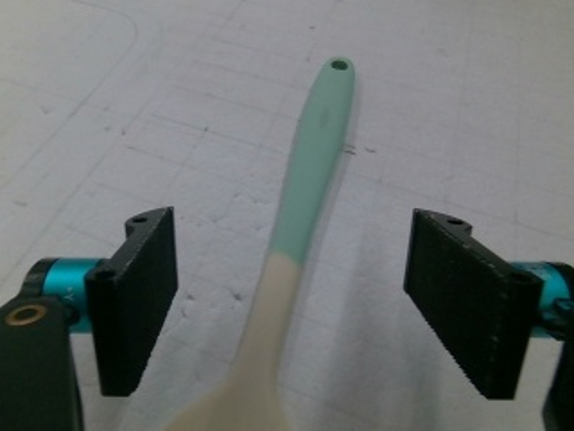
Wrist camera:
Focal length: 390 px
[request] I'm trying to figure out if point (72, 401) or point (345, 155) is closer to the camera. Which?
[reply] point (72, 401)
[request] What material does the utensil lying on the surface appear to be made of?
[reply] Plastic or silicone, apparently.
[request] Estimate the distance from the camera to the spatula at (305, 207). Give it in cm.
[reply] 13.6
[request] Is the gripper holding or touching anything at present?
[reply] The gripper does not appear to be holding anything, as its jaws are open on either side of the utensil.
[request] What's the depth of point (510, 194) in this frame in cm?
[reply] 15.0
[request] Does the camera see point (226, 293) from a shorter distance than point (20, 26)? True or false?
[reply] true
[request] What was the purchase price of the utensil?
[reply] The photo cannot show that.
